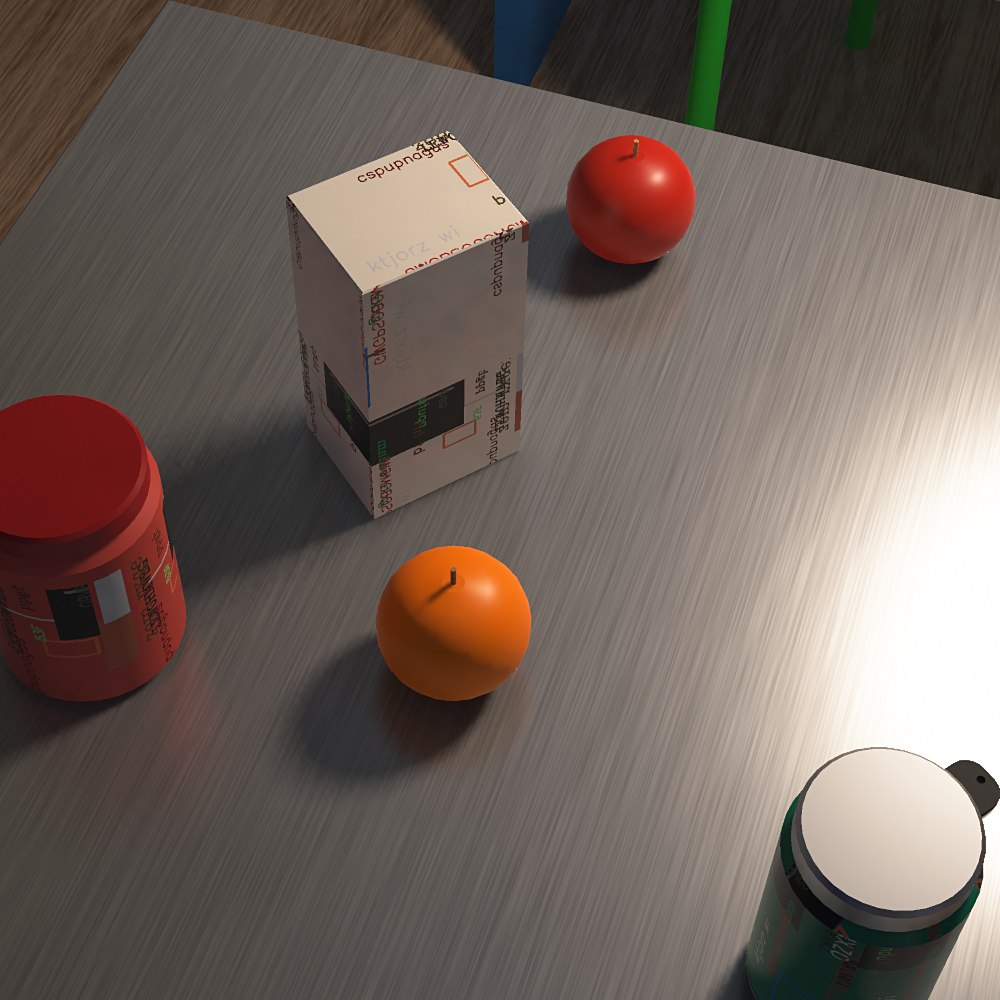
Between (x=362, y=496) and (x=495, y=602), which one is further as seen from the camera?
(x=362, y=496)

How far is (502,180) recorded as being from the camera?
1.087 m

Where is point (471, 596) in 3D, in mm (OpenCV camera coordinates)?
(-12, 42, 842)

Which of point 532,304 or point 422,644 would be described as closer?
point 422,644

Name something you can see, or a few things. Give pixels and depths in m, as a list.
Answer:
- jar (867, 882): 0.685 m

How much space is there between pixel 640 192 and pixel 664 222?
0.068 feet

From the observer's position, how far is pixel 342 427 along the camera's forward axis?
925 millimetres

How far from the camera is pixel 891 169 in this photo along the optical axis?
205.2 cm

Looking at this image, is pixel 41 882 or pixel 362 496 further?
pixel 362 496

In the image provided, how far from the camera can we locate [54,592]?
0.803 metres

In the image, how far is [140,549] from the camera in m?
0.813

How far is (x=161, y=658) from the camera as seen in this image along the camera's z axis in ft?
2.881

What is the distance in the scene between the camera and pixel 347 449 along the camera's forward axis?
3.061ft

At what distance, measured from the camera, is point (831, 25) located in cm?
219.1

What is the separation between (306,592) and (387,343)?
13.7 centimetres

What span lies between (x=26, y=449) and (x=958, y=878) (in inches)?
16.11

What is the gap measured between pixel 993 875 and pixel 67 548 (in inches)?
16.34

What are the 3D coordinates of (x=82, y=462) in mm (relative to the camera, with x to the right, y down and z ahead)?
(-173, -16, 805)
